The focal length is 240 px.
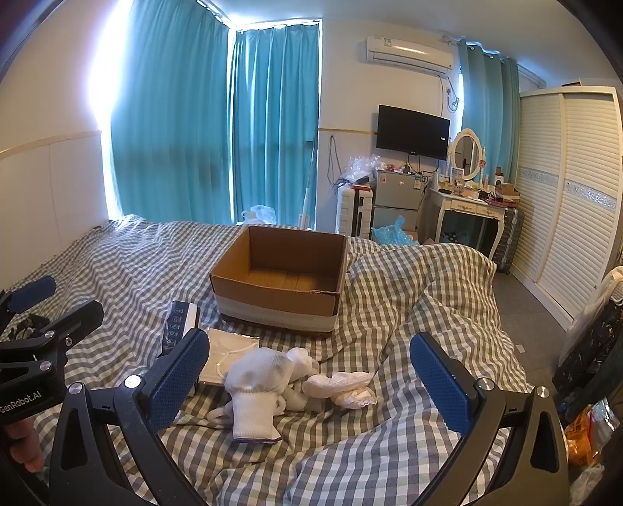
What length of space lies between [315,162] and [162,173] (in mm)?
1455

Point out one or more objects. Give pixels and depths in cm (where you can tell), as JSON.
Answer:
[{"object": "dressing table", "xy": [467, 210], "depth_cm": 175.7}, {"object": "grey-and-white checked bed cover", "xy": [409, 296], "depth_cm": 46.3}, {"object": "white wardrobe", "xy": [572, 195]}, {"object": "open empty cardboard box", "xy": [280, 282]}, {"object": "dark-printed tissue pack", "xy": [180, 323], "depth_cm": 28.6}]

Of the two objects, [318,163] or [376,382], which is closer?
[376,382]

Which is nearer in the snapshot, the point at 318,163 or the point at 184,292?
the point at 184,292

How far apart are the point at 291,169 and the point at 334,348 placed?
7.359ft

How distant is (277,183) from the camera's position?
238.5 cm

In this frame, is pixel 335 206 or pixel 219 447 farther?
pixel 335 206

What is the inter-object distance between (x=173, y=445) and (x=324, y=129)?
2.40 meters

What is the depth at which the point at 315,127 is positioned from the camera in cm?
213.6

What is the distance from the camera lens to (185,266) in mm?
575

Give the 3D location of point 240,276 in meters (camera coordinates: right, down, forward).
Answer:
(-0.152, 0.031, 0.506)

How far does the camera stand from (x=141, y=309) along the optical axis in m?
0.40

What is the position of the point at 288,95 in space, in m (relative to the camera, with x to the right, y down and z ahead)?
(-0.217, -1.664, 1.979)

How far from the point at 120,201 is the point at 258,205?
1.61 meters

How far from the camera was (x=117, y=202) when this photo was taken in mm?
927

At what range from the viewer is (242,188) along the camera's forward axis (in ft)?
7.93

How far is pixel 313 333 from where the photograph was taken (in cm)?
40.8

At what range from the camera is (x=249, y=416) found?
220 millimetres
